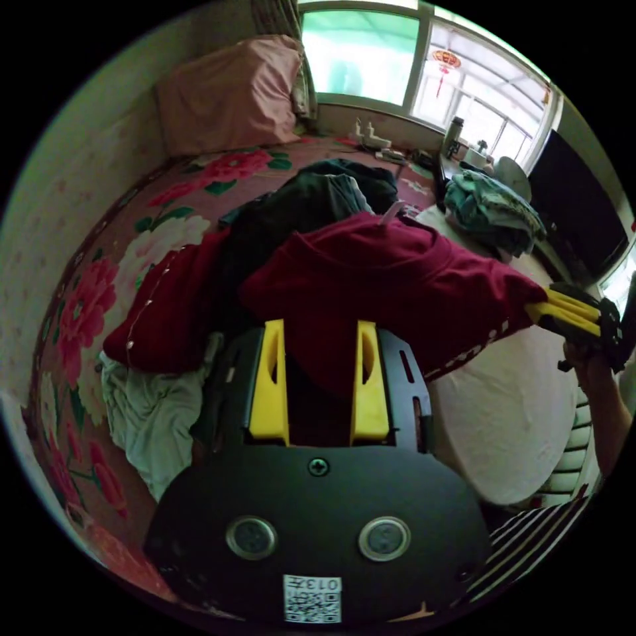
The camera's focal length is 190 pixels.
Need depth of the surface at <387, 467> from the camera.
Estimated at 4.5 centimetres.
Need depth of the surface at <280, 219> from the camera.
Estimated at 37.7 centimetres.
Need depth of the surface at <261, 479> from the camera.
Estimated at 4.2 centimetres.
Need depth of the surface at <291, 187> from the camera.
Estimated at 40.2 centimetres.
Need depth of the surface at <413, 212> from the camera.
Estimated at 61.6 centimetres.
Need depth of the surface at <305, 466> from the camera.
Estimated at 4.6 centimetres.
